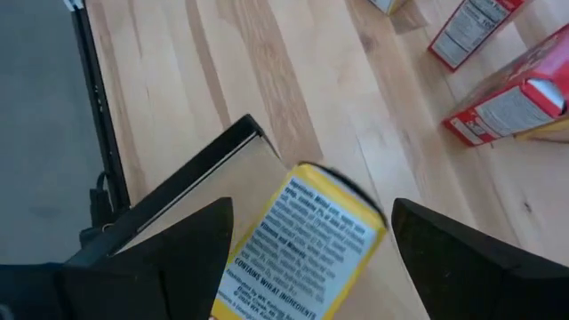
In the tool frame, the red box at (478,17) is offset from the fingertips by 16.0 cm to the right, 8.7 cm up and 18.8 cm forward.
